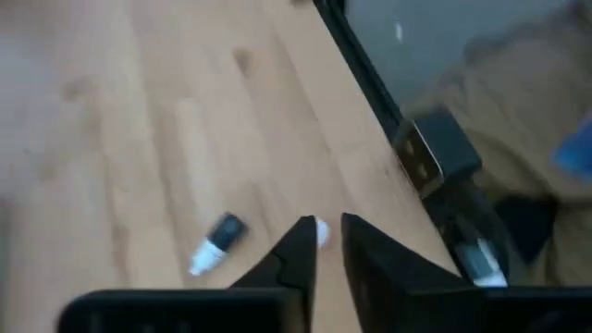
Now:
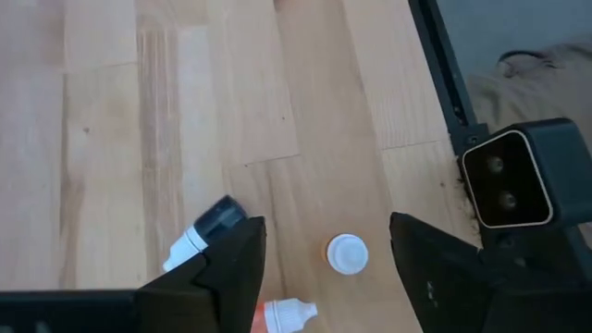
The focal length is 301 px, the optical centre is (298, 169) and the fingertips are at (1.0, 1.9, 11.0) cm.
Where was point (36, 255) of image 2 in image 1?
[101, 283]
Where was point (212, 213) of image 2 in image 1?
[221, 228]
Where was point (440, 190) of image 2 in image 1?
[386, 176]
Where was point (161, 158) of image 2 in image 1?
[178, 198]
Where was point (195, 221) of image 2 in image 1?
[210, 236]
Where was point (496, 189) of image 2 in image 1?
[414, 163]
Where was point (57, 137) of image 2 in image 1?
[105, 200]
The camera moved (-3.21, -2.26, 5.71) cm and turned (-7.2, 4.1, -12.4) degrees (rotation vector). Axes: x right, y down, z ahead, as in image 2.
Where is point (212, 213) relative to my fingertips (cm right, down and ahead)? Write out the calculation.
In image 1: (221, 228)
Lens distortion: small
Corrected for the turn = (221, 228) rotated by (7.2, -4.1, 12.4) degrees = (192, 170)
Disparity in y = 170 - 213 = -43 px
Pixels from centre = 170 - 169 = 1 px
Depth = (focal length × move down - pixels from centre × move ahead) / disparity = (301 × (-2.26) - 1 × 5.71) / (-43) = (-680.26 - 5.71) / (-43) = -685.97 / (-43) = 16.0 cm
Right of the camera = (x - centre x) × depth / focal length = (212 - 298) × 16.0 / 301 = -4.6 cm
Down from the camera = (y - centre y) × depth / focal length = (213 - 169) × 16.0 / 301 = 2.3 cm
From the fingertips = (right, down, depth) - fingertips = (-4.6, 2.3, 16.0) - (1.0, 1.9, 11.0) = (-5.6, 0.4, 5.0) cm
Between the fingers? no
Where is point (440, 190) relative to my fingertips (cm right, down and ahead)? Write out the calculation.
In image 1: (386, 176)
Lens distortion: small
Corrected for the turn = (386, 176) rotated by (7.2, -4.1, 12.4) degrees = (364, 155)
Disparity in x = 364 - 440 = -76 px
Pixels from centre = 364 - 298 = 66 px
Depth = (focal length × move right - pixels from centre × move ahead) / disparity = (301 × (-3.21) - 66 × 5.71) / (-76) = (-966.21 - 376.86) / (-76) = -1343.07 / (-76) = 17.7 cm
Right of the camera = (x - centre x) × depth / focal length = (440 - 298) × 17.7 / 301 = 8.4 cm
Down from the camera = (y - centre y) × depth / focal length = (190 - 169) × 17.7 / 301 = 1.2 cm
From the fingertips = (right, down, depth) - fingertips = (8.4, 1.2, 17.7) - (1.0, 1.9, 11.0) = (7.4, -0.7, 6.7) cm
Between the fingers? no
